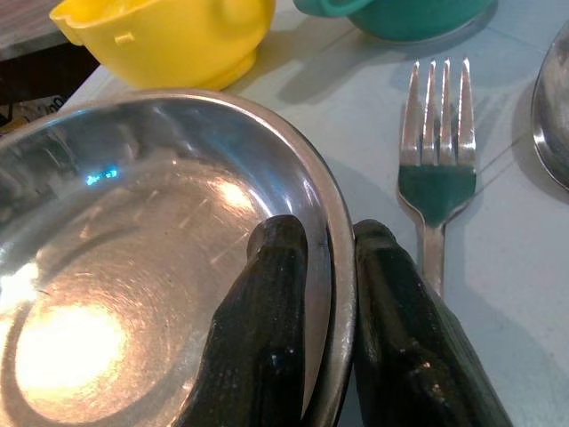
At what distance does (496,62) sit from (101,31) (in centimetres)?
16.3

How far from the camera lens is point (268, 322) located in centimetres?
6.1

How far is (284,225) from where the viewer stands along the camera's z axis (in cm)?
9.1

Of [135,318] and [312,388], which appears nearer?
[312,388]

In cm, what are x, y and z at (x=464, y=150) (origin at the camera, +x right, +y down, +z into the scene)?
(5.9, -1.9, 11.9)

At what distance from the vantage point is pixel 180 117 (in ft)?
0.483

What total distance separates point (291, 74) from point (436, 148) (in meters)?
0.094

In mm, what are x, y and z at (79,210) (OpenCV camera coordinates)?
(-91, 1, 160)

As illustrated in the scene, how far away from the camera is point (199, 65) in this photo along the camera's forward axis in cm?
17.0

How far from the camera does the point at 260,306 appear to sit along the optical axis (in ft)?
0.208

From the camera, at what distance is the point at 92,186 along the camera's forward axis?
0.163 metres

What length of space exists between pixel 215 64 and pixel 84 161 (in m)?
0.076

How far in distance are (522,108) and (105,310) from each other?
0.539 ft

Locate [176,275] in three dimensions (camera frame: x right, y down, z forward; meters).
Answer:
(-0.039, 0.024, 0.129)

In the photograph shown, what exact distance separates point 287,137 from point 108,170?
96 mm

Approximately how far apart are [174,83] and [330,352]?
0.149 meters

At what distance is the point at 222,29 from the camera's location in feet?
0.545

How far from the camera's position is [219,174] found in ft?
0.480

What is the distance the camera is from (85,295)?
0.447 feet

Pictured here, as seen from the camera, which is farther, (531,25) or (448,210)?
(531,25)

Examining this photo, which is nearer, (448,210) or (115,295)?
(448,210)

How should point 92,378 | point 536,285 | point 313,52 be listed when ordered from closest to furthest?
point 536,285, point 92,378, point 313,52

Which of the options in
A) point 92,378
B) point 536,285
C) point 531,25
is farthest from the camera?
point 531,25
